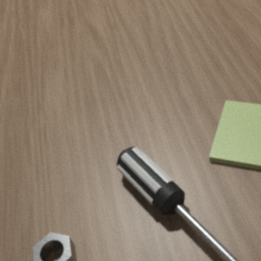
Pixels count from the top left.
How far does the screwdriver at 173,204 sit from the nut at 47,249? ~7.0 cm
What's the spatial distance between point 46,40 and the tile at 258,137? ~21.2 cm
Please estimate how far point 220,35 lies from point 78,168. ~15.6 cm
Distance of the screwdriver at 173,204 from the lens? ~20.6 cm
